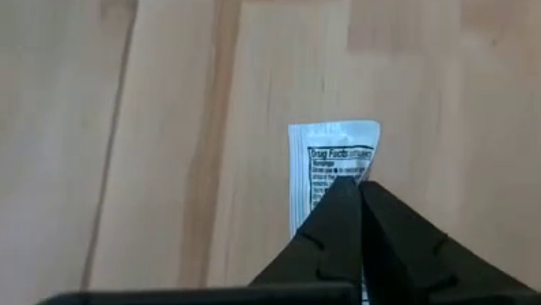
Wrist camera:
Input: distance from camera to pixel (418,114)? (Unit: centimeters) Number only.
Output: 15.8
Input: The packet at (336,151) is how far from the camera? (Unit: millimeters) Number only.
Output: 161
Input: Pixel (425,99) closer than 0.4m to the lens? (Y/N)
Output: Y
